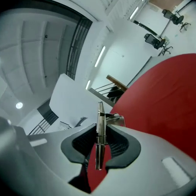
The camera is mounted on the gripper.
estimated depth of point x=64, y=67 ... 479 cm
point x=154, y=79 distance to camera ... 30 cm
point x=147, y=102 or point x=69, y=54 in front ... point x=147, y=102
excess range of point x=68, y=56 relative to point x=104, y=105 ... 153 cm
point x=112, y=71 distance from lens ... 332 cm
